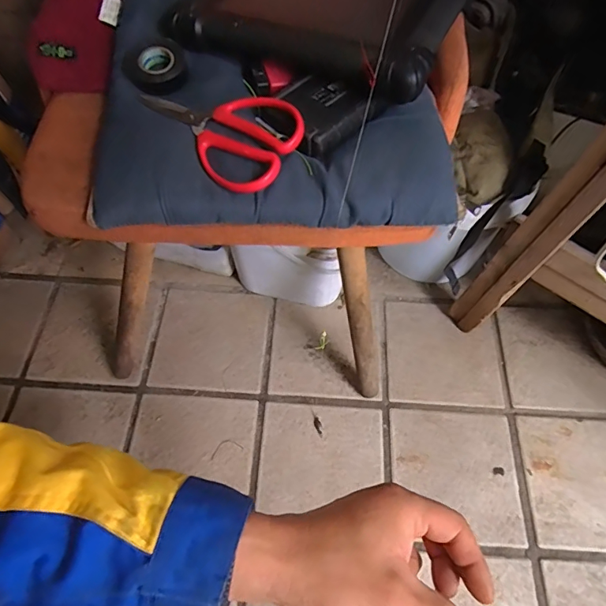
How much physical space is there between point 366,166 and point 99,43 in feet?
1.20

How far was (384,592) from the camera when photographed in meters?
0.25

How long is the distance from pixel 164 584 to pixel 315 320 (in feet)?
2.02

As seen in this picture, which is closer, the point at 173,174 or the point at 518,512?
the point at 173,174

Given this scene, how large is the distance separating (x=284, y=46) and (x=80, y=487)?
45.1cm

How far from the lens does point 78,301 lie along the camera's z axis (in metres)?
0.87

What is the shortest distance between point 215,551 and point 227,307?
2.091ft

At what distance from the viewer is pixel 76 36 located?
518mm

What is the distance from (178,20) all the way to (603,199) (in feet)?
1.76

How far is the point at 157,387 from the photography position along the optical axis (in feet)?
2.58

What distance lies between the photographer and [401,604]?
25.6cm

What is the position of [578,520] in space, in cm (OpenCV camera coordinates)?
(42.2, 33.2, 69.2)

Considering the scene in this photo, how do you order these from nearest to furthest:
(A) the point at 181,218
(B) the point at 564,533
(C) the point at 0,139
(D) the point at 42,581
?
(D) the point at 42,581
(A) the point at 181,218
(B) the point at 564,533
(C) the point at 0,139

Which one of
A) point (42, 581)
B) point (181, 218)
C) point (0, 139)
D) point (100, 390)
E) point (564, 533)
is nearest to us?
point (42, 581)

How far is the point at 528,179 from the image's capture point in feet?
2.09

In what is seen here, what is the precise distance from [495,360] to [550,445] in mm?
161

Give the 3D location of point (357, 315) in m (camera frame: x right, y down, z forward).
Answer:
(0.079, 0.018, 0.654)

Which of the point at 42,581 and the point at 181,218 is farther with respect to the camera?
the point at 181,218

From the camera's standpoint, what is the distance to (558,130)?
0.70m

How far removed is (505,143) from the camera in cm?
63.8

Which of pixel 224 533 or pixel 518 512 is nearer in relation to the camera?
pixel 224 533

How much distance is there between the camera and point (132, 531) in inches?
10.03

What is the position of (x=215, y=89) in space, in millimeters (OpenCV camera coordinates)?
(-93, -225, 476)
